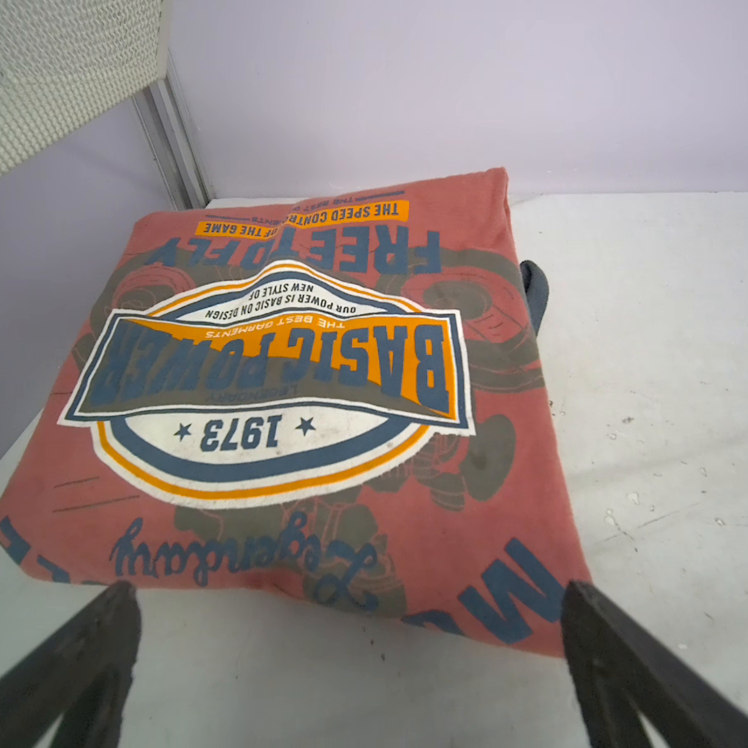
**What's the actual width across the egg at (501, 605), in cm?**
I can't find the egg in this picture.

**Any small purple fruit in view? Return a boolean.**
false

